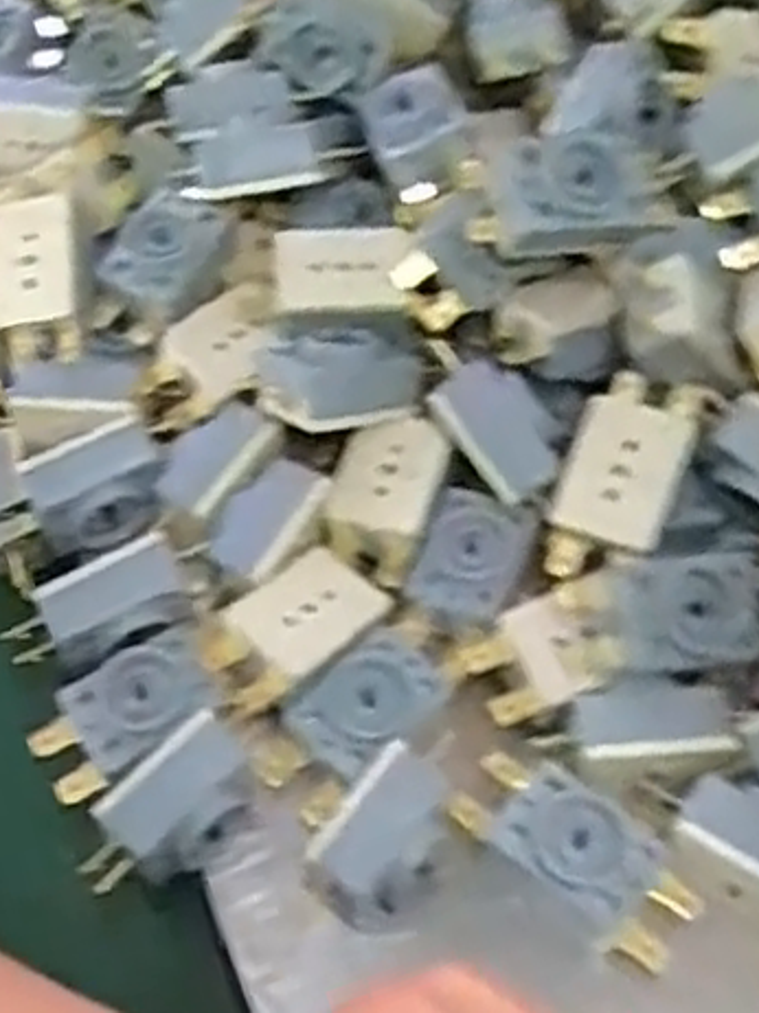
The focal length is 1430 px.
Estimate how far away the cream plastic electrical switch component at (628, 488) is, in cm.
37.3
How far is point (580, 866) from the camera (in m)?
0.330
